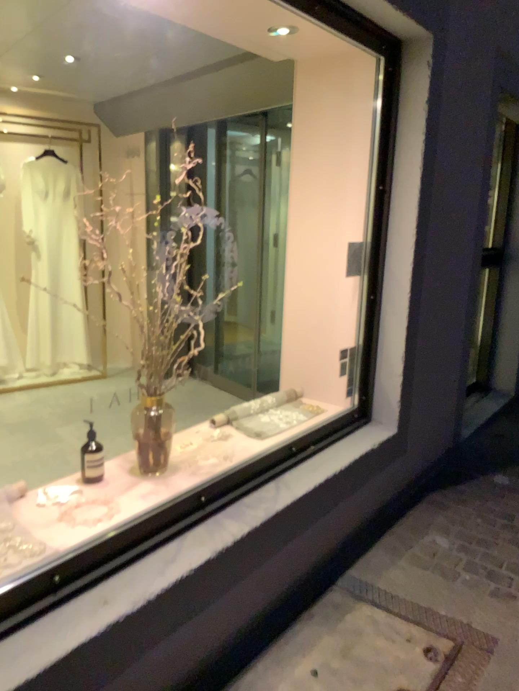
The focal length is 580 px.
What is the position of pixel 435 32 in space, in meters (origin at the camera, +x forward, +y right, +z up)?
(2.47, 0.75, 1.30)

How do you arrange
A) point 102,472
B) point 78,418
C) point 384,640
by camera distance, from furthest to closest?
point 78,418 → point 102,472 → point 384,640

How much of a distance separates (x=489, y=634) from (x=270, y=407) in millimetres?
1221

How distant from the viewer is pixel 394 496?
9.23ft

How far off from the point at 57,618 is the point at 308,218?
1.98 meters

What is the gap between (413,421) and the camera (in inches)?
113

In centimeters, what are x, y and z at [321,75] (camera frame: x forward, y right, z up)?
(262, 29, 119)

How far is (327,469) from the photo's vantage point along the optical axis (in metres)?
2.23

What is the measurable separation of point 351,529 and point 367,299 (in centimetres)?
104

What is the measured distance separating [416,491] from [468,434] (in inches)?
41.5

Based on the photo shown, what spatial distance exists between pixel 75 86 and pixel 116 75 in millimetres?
556

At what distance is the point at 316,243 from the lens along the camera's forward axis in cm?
275

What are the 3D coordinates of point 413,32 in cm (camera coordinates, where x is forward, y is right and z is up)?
(229, 61, 121)

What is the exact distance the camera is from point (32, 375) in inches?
176

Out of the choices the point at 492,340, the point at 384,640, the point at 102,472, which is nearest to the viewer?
the point at 384,640

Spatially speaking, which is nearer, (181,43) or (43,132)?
(181,43)

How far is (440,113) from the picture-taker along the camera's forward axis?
2590 mm

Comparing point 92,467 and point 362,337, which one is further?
point 362,337

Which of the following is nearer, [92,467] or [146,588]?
[146,588]

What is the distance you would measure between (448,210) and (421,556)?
5.20ft

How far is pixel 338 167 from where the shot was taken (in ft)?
8.72

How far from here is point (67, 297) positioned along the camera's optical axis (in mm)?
4668

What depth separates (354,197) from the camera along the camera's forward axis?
2.65m
